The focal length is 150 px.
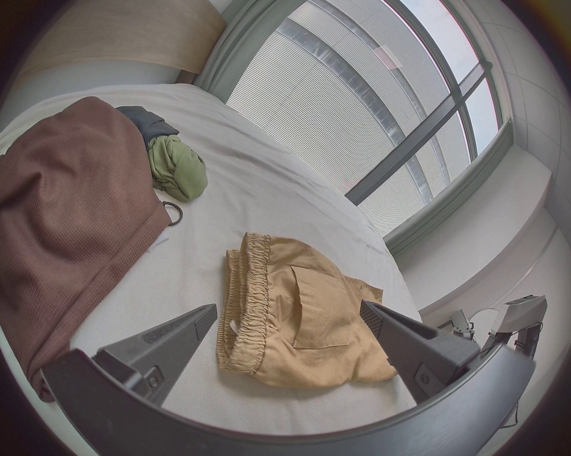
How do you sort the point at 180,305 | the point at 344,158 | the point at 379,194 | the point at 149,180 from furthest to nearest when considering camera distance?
the point at 379,194, the point at 344,158, the point at 149,180, the point at 180,305

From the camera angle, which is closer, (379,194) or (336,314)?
(336,314)

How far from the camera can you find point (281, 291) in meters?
0.185

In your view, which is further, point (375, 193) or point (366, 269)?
point (375, 193)

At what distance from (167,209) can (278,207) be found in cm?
24.5

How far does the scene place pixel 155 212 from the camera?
5.97 inches

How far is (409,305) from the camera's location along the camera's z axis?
66.2 cm

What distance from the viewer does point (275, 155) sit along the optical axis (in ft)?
2.173

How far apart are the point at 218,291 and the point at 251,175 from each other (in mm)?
304

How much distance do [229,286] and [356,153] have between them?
141.6cm

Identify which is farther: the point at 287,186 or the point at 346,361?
the point at 287,186

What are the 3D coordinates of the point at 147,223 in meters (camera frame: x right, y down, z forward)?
(-0.153, -0.006, 0.136)

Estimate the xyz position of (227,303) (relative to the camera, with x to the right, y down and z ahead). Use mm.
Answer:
(-64, 83, 154)

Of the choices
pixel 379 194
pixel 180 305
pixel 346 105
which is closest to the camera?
pixel 180 305

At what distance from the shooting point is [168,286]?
0.442 ft

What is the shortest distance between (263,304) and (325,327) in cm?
10.2

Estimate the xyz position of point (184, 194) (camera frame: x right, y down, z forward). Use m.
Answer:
(-0.152, -0.052, 0.206)

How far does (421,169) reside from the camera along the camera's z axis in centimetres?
116.0

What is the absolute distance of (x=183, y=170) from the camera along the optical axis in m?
0.198

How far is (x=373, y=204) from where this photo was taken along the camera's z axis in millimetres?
1420

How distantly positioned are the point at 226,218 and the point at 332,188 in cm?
103.5

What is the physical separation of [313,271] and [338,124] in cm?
122.7

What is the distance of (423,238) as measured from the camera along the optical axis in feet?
5.053
